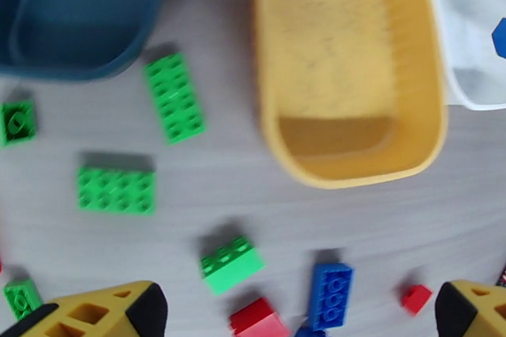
Q: In a NumPy image array indexed as img[row, col] with row 0 at the top, is the row index of the green block at [173, 94] smaller than that of the red plastic cube brick at [257, 326]? Answer in JSON.
A: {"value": "yes"}
Q: If the camera photo were rotated 360 degrees, which side of the red plastic cube brick at [257, 326] would the green block at [173, 94] appear on: right or left? Answer in JSON.
A: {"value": "left"}
Q: From the camera's view, which way should the red plastic cube brick at [257, 326] not be slid if it is meant to get closer to the green block at [173, 94] sideways: right or left? Answer in JSON.
A: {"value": "right"}
Q: Of two statements, 'the yellow tub at [350, 69] is left of the centre' and 'the yellow tub at [350, 69] is right of the centre', which is true, the first or the second? Answer in JSON.
A: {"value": "the second"}
